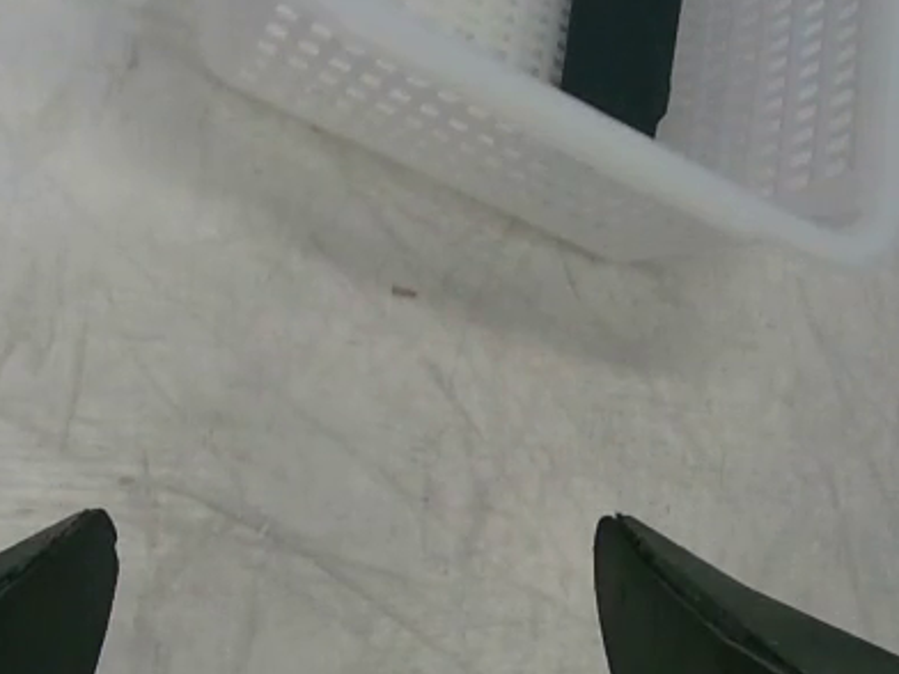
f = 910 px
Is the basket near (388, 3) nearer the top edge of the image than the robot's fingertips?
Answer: yes
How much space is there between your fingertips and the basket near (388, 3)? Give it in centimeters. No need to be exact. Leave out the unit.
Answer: 15
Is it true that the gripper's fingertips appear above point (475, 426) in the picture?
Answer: no
